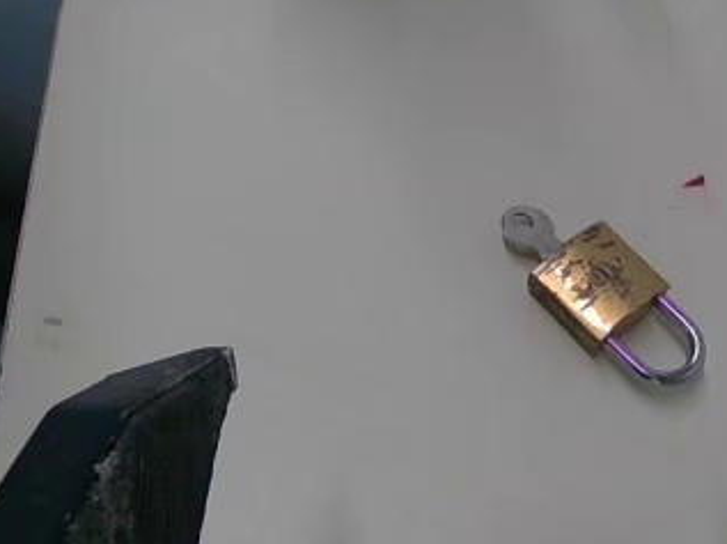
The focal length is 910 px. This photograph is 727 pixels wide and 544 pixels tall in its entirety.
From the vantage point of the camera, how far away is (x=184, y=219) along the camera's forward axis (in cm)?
22.2

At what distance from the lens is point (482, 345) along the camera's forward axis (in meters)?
0.203

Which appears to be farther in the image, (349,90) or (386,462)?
(349,90)

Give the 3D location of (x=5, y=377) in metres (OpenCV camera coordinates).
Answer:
(-0.077, 0.023, 0.203)

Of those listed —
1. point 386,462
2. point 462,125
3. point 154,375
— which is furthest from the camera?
point 462,125

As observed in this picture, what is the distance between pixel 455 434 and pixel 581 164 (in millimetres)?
81

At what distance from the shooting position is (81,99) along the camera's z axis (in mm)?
240

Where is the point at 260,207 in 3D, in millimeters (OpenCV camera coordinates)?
(-24, -16, 223)

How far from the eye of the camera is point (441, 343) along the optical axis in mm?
203

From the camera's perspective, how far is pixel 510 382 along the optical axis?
198mm

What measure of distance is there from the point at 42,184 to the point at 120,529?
17.0 cm

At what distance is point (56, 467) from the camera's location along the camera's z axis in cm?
7.2

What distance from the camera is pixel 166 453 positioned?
8.3 cm

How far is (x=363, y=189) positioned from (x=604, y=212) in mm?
60

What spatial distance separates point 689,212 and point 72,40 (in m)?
0.169

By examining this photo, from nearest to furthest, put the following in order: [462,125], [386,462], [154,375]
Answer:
[154,375], [386,462], [462,125]

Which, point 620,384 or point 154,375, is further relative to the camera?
point 620,384

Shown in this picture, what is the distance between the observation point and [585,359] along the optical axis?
0.657 ft

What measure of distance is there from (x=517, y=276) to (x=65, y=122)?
0.121m

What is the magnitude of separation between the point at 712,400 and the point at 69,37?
7.45 inches

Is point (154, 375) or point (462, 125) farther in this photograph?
point (462, 125)

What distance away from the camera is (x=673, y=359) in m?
0.200

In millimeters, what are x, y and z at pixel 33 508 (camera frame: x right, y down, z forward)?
(-24, 17, 67)
